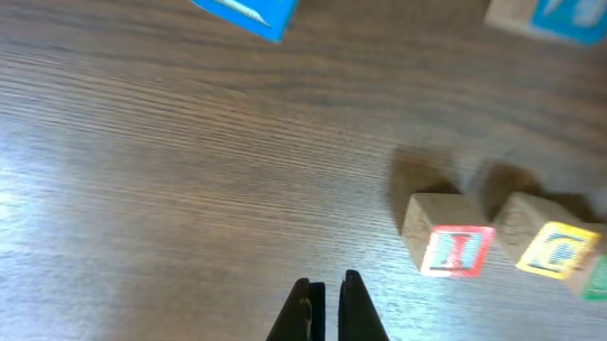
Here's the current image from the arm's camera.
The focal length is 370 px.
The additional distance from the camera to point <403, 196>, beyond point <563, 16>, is 6.4 cm.
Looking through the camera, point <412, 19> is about 15.1 cm away.
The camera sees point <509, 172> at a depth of 18.6 cm.
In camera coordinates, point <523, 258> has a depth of 17.3 cm.
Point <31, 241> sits 18.4 cm from the camera.
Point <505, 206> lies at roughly 19.4 cm from the camera.
